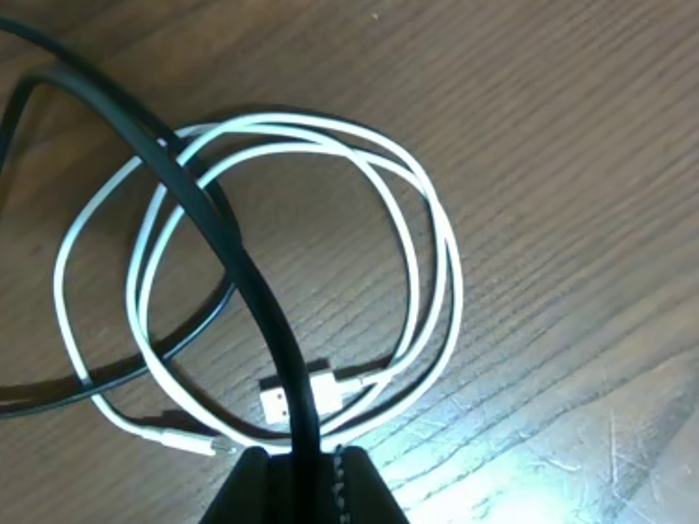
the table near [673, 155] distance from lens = 221 millimetres.
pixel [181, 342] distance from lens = 200 millimetres.
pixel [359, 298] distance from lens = 209 millimetres.
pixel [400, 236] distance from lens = 210 millimetres.
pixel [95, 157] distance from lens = 198 millimetres.
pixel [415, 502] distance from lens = 212 millimetres.
